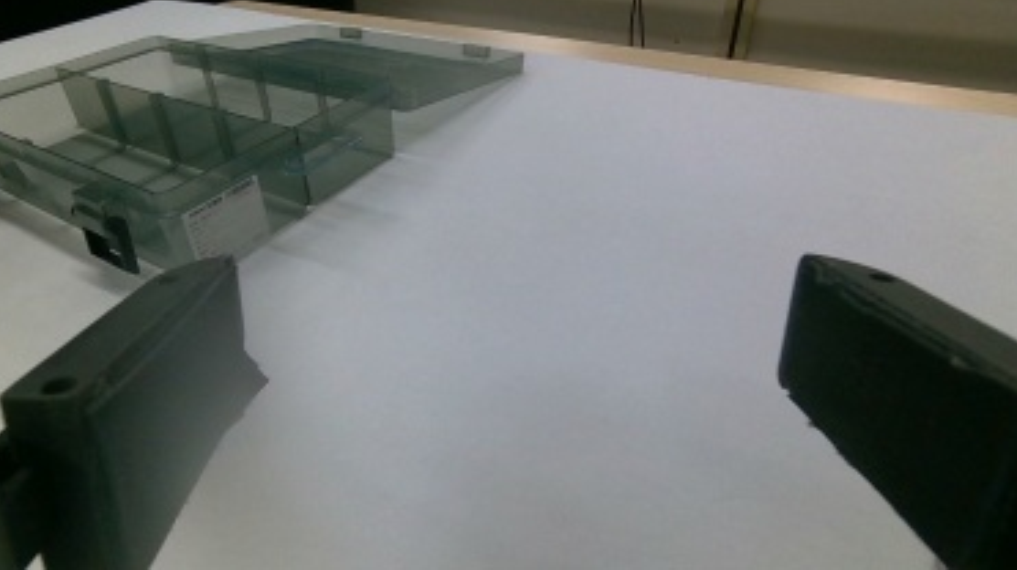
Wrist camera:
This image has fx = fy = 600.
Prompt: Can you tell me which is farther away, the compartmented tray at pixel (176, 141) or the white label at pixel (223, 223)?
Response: the compartmented tray

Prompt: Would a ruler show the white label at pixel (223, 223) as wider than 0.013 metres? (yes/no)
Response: yes

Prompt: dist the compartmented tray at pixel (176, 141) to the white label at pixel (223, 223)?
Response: 102 millimetres

